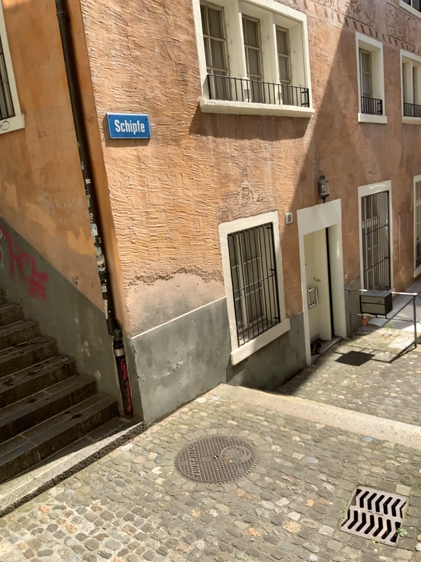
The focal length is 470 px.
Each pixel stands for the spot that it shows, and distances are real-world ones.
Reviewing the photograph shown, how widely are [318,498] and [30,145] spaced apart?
397 centimetres

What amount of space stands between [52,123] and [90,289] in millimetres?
1593

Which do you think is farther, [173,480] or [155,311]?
[155,311]

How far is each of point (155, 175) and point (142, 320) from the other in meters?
1.43

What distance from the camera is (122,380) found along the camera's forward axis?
15.1ft

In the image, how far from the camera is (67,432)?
14.3ft

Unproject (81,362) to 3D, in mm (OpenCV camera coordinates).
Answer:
(-1386, 881, 4988)

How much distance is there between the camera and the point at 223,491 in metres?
3.56

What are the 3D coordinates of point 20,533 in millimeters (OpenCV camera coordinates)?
(-1354, 1793, 3312)

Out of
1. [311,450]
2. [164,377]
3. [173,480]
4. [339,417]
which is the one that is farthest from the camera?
[164,377]

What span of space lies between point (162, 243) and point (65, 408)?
1.88 meters

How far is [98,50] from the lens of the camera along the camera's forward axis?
3998mm

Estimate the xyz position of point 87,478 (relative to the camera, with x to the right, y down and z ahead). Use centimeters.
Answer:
(-103, 165, 389)

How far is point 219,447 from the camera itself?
4180mm

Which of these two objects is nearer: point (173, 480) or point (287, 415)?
point (173, 480)

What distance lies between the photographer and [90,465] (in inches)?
161

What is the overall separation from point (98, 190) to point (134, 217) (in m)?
0.42

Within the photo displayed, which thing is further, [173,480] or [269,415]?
[269,415]

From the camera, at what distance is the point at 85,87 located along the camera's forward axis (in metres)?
3.94

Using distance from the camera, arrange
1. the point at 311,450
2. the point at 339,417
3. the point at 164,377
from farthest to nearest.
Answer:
the point at 164,377
the point at 339,417
the point at 311,450

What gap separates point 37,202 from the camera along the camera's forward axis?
15.5 ft

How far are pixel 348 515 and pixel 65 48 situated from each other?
436 cm

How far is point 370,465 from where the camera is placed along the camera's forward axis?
3.74 meters
